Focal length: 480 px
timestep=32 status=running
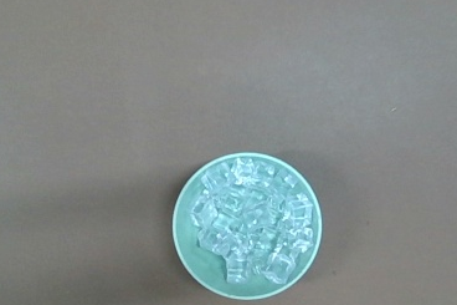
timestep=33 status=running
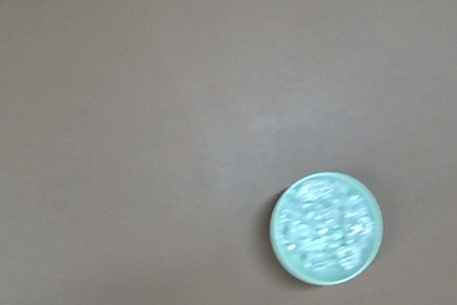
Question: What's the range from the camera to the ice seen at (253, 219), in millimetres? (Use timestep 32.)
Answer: Around 447 mm.

